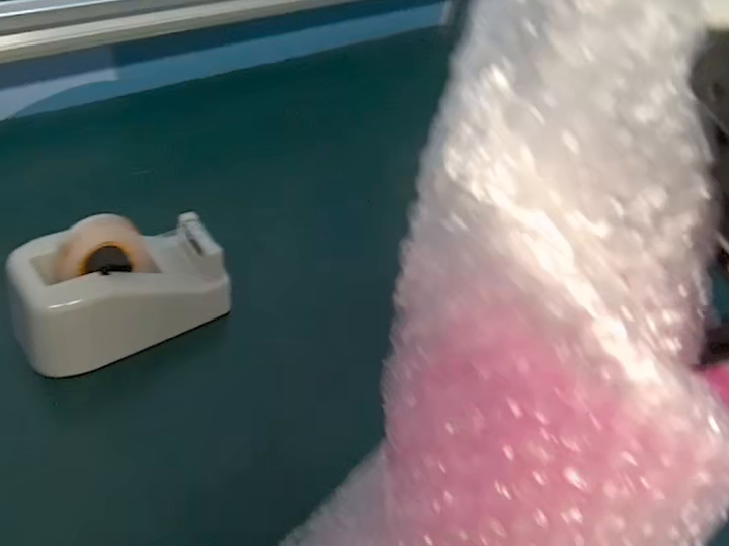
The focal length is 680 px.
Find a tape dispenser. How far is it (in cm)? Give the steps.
Pixel: (120, 293)
Edge pixels: (16, 325), (216, 242)
Apparent size = sqrt((216 - 16)**2 + (325 - 242)**2) = 217 px
True size ~ 10.7 cm
Distance = focal length * true size / apparent size = 680 * 10.7 / 217 = 33.5 cm
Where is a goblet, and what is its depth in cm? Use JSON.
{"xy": [514, 447], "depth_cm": 14.1}
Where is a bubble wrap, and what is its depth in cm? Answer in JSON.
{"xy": [566, 109], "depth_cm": 12.6}
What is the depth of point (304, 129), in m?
0.509
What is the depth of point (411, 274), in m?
0.141
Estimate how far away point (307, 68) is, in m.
0.560
